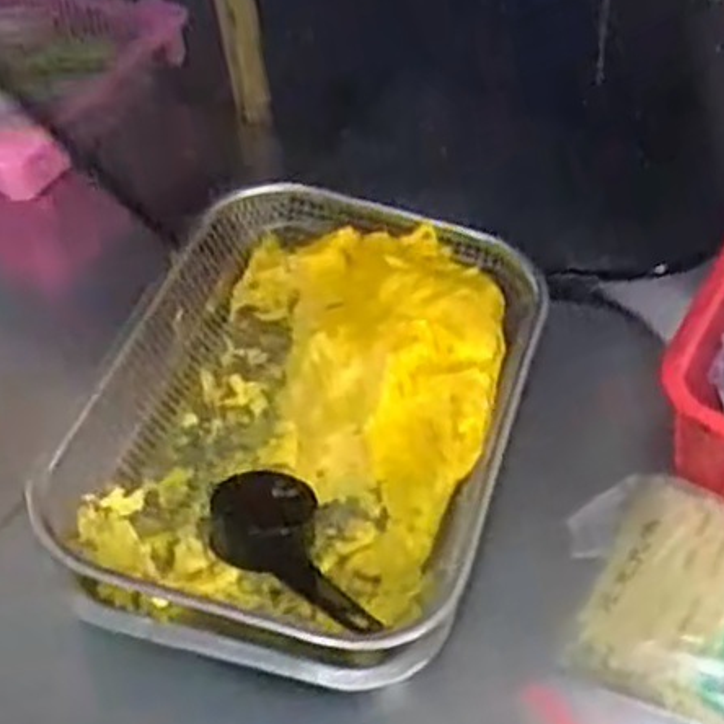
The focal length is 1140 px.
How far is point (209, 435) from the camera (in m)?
0.62
